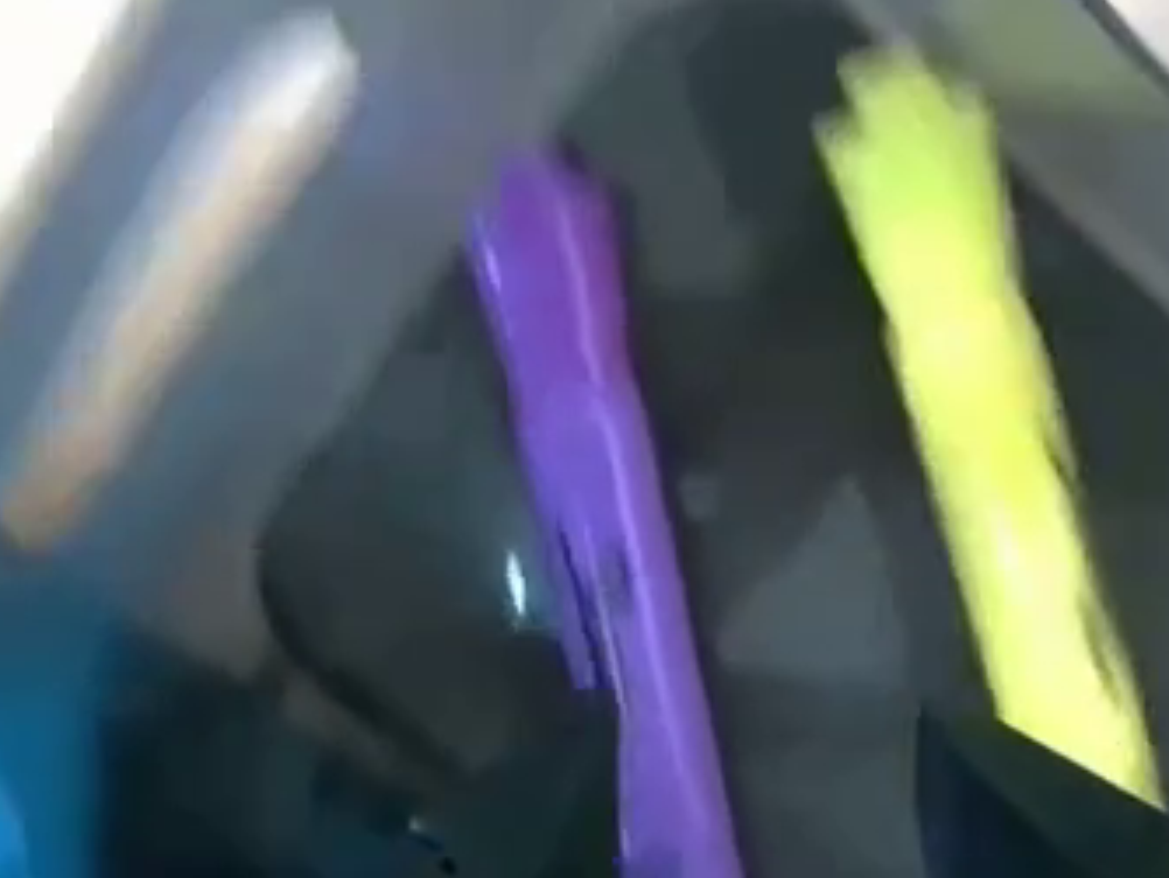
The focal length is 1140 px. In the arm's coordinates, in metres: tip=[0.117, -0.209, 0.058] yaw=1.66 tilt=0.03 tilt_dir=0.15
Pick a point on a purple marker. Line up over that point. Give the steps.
Purple marker: pixel (579, 536)
Where the gripper would land: (752, 547)
Gap right in the image: about -0.023 m
Gap up in the image: about 0.004 m
Image right, in the arm's axes = (cos(yaw), sin(yaw)) = (cos(1.66), sin(1.66)) = (-0.089, 0.996)
Image up, in the arm's axes = (-sin(yaw), cos(yaw)) = (-0.996, -0.089)
Move = gap right * image right + gap up * image up = -0.023 * (-0.089, 0.996) + 0.004 * (-0.996, -0.089) = (-0.002, -0.023) m
New position = tip + move = (0.117, -0.209) + (-0.002, -0.023) = (0.115, -0.232) m
Length of the move = sqrt((-0.002)^2 + (-0.023)^2) = 0.023 m
Lined up before moving (within 0.02 m)? 0.023 >= 0.02, so no
